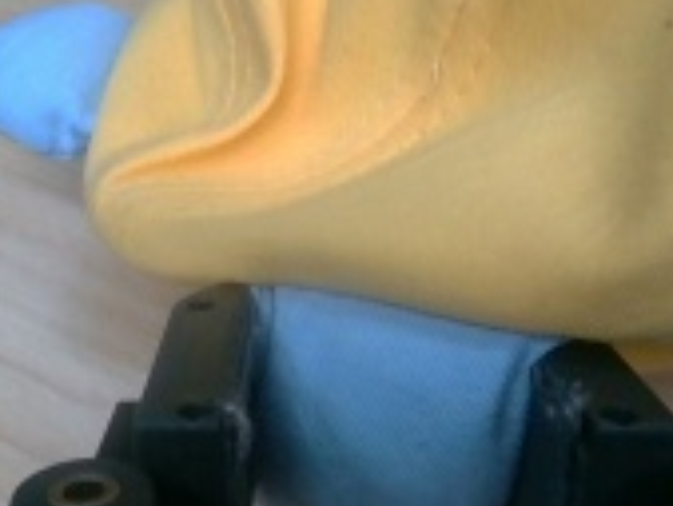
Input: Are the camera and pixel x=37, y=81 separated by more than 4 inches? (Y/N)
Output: Y
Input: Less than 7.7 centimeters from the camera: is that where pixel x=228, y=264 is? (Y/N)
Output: N
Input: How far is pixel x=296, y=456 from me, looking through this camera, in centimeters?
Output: 9.2 centimeters
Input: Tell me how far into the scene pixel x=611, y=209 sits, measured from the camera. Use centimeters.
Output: 7.7 centimeters
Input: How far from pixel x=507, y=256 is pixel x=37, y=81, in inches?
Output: 4.7 inches
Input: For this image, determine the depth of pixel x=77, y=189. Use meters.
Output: 0.222 meters
